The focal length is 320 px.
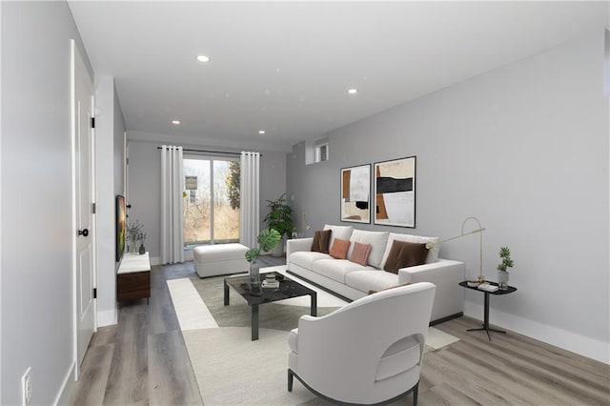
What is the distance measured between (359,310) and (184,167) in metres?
6.20

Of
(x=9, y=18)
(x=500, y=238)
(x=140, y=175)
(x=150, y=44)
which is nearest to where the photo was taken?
(x=9, y=18)

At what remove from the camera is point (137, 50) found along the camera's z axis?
116 inches

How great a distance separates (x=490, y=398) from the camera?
2.10 metres

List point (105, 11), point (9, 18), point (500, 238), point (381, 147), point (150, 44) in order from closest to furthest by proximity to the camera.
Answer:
point (9, 18) < point (105, 11) < point (150, 44) < point (500, 238) < point (381, 147)

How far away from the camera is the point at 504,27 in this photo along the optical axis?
256cm

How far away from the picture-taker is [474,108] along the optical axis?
3584 millimetres

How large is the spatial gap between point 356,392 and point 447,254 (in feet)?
8.63

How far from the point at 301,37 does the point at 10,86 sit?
2048 millimetres

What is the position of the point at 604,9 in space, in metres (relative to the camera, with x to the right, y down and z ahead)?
(2.17, -1.41, 2.32)

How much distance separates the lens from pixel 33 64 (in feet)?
5.20

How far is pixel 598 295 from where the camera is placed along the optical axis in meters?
2.63

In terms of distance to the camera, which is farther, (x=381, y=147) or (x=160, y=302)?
(x=381, y=147)

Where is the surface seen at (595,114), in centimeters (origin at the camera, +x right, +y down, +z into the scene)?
(241, -73, 265)

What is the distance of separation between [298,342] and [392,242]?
8.19 ft

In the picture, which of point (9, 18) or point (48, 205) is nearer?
point (9, 18)

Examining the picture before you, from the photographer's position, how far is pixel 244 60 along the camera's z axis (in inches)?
124

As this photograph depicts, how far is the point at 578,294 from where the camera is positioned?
9.00 feet

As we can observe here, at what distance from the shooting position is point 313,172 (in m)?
6.82

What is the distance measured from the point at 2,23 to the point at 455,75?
370 cm

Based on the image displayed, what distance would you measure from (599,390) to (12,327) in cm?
343

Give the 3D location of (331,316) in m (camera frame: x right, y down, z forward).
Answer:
(0.14, 0.63, 1.76)

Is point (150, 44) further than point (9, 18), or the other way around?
point (150, 44)
